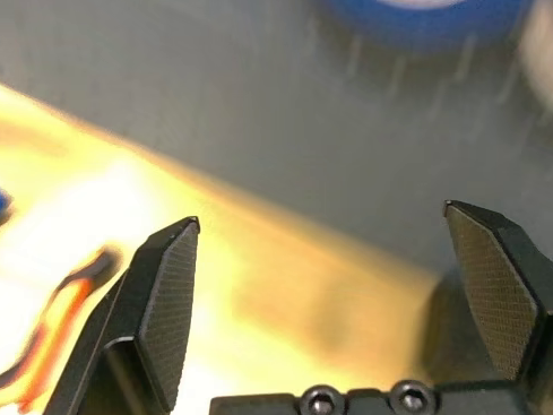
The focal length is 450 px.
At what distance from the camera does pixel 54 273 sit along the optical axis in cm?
26.2

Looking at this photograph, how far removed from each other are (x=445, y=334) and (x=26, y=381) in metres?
0.280

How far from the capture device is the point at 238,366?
269mm

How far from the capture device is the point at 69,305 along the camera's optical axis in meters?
0.252

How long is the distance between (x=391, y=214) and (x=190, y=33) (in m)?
0.198

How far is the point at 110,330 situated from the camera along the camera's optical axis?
83 millimetres

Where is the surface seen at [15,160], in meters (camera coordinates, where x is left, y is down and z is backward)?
(0.170, -0.031, -0.295)

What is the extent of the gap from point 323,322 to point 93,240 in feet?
0.528

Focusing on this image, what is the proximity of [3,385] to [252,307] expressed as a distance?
0.140m

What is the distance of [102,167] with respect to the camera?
315 mm

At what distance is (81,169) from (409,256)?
26.1cm

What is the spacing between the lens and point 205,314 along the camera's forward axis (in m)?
0.280

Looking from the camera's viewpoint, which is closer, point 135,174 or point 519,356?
point 519,356

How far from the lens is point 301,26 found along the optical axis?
26.7 cm

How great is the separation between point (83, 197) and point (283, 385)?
0.176m

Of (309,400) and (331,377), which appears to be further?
(331,377)

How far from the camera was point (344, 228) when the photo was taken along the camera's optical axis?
36.6 cm

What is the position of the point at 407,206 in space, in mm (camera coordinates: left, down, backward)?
(-102, -1, -340)

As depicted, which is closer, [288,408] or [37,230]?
[288,408]

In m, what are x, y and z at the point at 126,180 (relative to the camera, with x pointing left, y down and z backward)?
(0.105, -0.019, -0.316)

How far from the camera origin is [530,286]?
8.2 cm
